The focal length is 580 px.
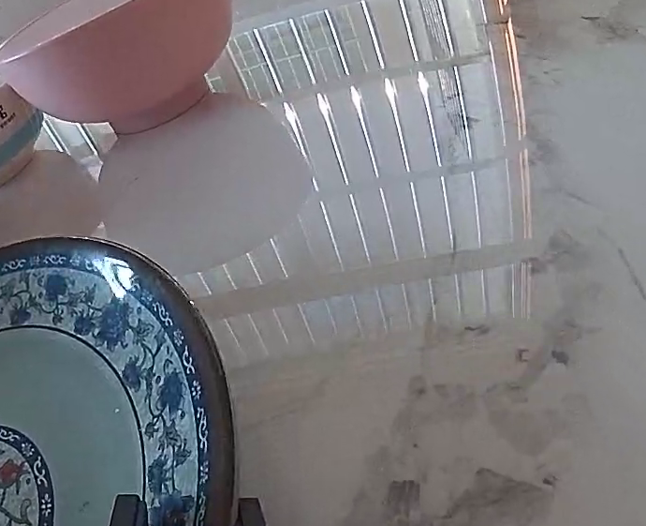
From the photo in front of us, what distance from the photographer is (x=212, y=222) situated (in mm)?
267

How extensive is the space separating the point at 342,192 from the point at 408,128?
0.055 meters

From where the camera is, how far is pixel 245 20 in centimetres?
49.1

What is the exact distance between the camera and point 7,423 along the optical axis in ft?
0.501

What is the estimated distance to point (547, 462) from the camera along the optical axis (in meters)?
0.145

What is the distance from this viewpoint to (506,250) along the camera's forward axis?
0.206 metres

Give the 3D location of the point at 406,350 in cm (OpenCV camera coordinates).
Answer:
(2.7, 2.7, 18.4)

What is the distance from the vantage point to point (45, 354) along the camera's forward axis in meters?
0.163

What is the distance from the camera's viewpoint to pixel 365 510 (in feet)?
0.474

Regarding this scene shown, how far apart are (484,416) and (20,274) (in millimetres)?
157

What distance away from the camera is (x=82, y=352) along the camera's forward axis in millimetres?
159

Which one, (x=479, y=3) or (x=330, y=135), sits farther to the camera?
(x=479, y=3)

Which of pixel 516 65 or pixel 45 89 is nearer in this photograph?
pixel 45 89

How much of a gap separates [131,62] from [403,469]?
21.9cm

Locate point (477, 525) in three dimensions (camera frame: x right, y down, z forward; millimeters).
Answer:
(43, 64, 135)

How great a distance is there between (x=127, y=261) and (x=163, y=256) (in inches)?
3.83

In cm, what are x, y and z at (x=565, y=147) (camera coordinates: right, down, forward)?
(11.2, -5.5, 24.4)

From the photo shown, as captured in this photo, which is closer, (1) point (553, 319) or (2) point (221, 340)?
(1) point (553, 319)

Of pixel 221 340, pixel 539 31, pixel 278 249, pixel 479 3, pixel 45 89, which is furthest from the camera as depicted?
pixel 479 3

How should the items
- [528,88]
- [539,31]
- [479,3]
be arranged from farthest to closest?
[479,3], [539,31], [528,88]

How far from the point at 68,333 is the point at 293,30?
0.342 metres

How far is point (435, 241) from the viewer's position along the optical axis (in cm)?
21.7
